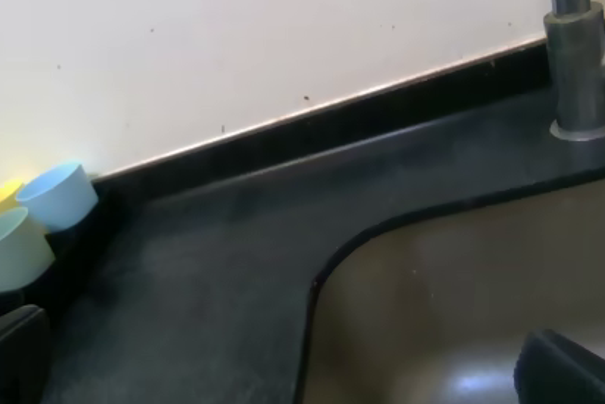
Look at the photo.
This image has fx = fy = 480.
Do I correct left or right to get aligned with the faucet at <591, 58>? Right.
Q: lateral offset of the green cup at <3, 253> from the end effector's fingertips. 25.3 cm to the left.
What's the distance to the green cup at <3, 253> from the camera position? 42.3 cm.
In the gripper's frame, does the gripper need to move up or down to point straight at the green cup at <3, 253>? Down.
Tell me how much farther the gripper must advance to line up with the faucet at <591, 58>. 26.5 cm.
